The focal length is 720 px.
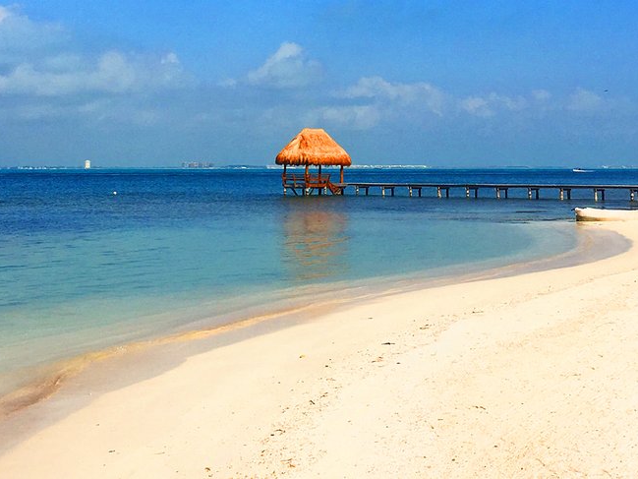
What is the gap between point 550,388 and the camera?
5.68m

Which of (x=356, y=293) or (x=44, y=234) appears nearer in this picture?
(x=356, y=293)

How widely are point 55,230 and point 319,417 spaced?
70.2 feet

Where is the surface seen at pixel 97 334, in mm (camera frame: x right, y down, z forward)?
(-2743, 1182, 8883)

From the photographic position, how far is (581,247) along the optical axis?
1833 cm

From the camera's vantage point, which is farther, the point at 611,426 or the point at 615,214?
the point at 615,214

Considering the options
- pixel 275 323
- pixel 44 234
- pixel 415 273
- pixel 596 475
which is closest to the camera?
pixel 596 475

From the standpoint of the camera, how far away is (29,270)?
14.5 meters

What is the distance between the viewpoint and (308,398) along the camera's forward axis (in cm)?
581

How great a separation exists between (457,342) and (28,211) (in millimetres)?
33250

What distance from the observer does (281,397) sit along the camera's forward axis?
5961 millimetres

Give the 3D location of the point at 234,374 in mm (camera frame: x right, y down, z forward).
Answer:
(-802, 1278, 6817)

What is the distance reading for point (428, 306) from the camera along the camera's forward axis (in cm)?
984

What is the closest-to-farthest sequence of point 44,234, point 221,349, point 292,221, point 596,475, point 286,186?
point 596,475, point 221,349, point 44,234, point 292,221, point 286,186

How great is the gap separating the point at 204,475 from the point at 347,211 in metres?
31.0

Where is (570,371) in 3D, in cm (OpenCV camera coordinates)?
(212, 111, 609)

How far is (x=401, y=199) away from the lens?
4993 cm

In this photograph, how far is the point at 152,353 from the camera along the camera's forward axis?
7.86 meters

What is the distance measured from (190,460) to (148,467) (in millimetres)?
270

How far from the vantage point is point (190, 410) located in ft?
19.0

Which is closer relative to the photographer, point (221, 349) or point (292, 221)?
point (221, 349)

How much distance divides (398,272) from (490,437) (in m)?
9.49

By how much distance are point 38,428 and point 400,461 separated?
2.87m
